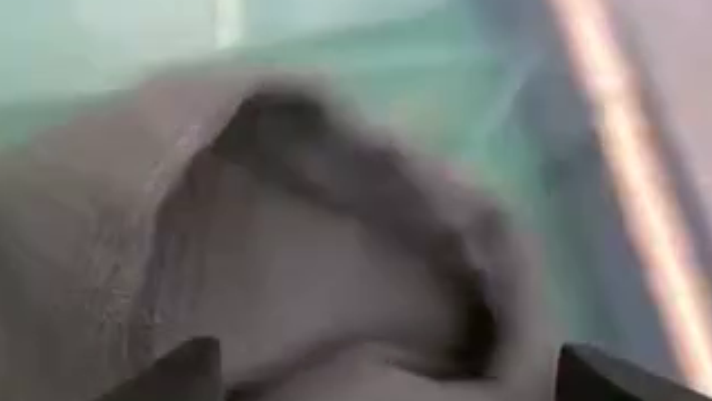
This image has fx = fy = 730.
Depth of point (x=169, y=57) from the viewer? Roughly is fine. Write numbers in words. Twenty-five centimetres.
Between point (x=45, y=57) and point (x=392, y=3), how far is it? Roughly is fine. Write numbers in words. Twelve centimetres.
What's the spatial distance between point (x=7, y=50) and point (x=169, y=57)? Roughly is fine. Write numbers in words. Five centimetres.
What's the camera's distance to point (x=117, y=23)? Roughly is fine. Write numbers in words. Twenty-five centimetres.
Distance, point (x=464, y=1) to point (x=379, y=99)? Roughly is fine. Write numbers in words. Five centimetres.
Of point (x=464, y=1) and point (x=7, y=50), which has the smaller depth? Point (x=7, y=50).
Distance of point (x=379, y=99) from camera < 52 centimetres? Yep.
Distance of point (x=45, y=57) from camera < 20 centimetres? Nope.
